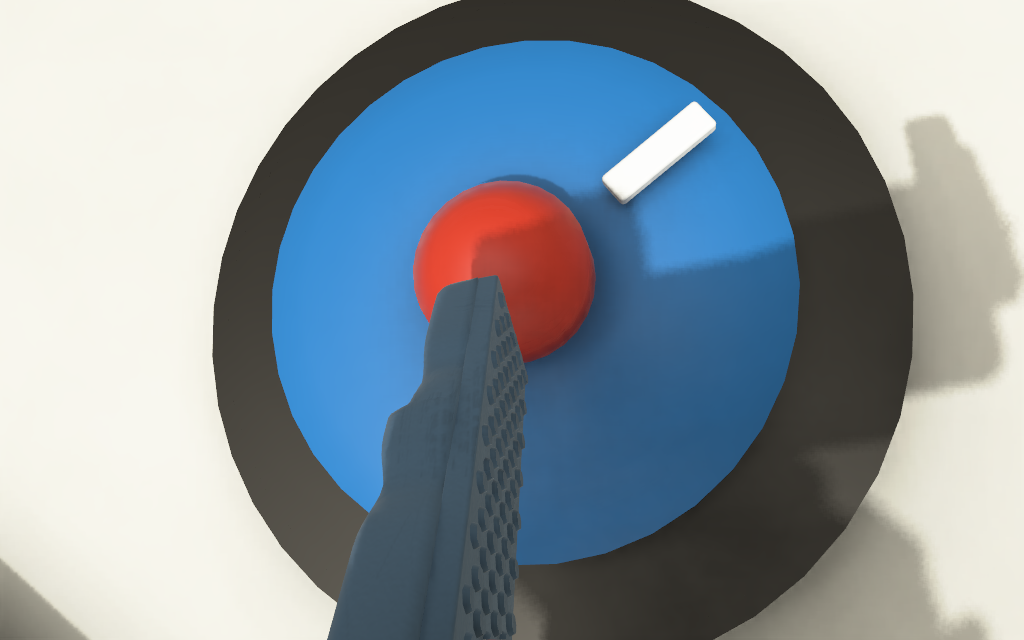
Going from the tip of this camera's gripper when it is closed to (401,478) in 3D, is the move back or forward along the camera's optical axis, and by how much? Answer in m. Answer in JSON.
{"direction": "back", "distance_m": 0.043}

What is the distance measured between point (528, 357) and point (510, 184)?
0.04 m

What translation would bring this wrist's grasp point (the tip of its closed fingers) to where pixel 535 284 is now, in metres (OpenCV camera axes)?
(0.004, -0.008, 0.019)

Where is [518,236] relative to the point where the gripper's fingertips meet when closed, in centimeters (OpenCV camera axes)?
(0.0, -1.8, 1.9)

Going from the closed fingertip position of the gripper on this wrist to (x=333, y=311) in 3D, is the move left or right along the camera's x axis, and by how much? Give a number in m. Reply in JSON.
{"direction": "left", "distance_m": 0.045}

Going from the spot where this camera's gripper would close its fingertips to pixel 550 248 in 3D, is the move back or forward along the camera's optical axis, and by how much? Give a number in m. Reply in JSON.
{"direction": "forward", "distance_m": 0.020}

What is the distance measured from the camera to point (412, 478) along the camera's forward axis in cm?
9.3

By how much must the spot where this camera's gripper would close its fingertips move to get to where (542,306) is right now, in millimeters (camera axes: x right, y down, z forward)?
(5, -3, 21)

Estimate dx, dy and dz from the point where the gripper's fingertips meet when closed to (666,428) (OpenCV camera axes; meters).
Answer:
(0.033, 0.023, 0.031)

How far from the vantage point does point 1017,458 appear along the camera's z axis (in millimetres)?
192

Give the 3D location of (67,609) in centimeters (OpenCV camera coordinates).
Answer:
(-13.9, 9.1, 23.8)

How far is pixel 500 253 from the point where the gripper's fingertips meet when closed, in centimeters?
2.3

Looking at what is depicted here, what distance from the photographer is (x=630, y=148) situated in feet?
0.59

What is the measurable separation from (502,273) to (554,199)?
2.4cm

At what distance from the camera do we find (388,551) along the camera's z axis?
3.26 inches

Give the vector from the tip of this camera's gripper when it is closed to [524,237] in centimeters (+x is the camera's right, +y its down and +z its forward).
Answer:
(0.2, -1.8, 1.9)

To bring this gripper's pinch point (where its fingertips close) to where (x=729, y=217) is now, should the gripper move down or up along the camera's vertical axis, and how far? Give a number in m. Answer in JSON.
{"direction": "up", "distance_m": 0.024}

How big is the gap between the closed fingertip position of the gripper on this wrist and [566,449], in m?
0.05

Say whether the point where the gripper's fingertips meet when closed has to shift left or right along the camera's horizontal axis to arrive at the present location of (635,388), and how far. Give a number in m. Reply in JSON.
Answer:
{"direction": "right", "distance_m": 0.027}

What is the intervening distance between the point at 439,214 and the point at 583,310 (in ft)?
0.13
